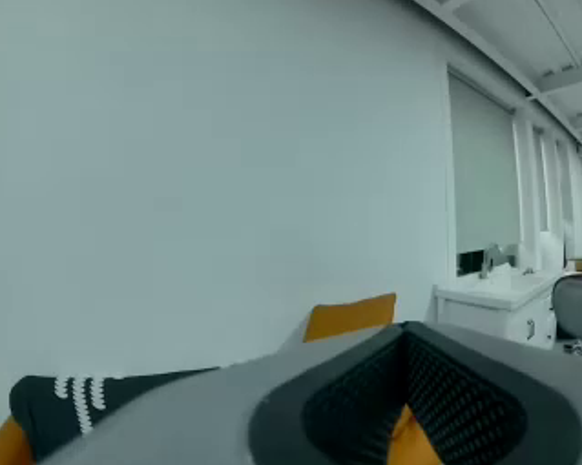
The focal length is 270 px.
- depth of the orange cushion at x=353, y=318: 3.6 feet
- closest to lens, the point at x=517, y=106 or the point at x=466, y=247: the point at x=466, y=247
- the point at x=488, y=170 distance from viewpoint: 6.7 feet
